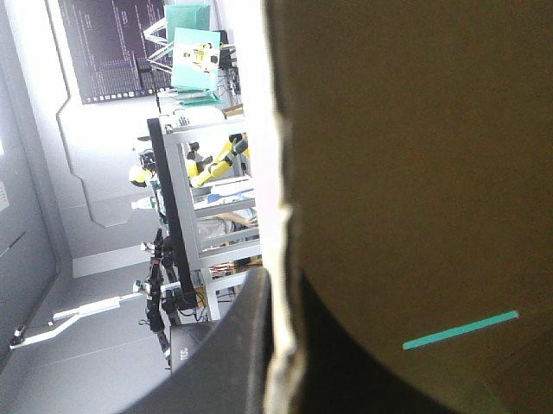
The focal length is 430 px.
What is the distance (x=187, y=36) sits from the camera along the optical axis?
3.176 metres

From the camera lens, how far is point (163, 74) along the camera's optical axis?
11.195 feet

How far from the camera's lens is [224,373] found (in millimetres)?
69

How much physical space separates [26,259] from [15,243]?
0.278 m

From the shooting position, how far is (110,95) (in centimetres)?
556.0

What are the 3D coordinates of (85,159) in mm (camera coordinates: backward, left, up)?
(-5603, 2447, 338)

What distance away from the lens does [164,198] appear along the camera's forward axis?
183.6cm

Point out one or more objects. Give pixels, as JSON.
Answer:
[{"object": "thin teal-green strip", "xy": [461, 329]}, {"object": "box", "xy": [416, 172]}]

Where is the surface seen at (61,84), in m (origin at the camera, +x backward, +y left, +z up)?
(-5.418, 2.652, 1.272)

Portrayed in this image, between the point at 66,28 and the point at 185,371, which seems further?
the point at 66,28

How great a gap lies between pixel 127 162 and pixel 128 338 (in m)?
2.269

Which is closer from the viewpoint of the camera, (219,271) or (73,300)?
(219,271)

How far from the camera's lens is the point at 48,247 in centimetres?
551.3

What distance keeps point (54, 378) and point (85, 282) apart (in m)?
1.516

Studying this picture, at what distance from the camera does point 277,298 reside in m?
0.101

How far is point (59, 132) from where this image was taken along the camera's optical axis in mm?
5486

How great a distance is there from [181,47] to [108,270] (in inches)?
147.73

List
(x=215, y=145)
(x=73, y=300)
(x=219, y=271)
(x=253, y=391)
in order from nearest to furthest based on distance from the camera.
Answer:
1. (x=253, y=391)
2. (x=219, y=271)
3. (x=215, y=145)
4. (x=73, y=300)
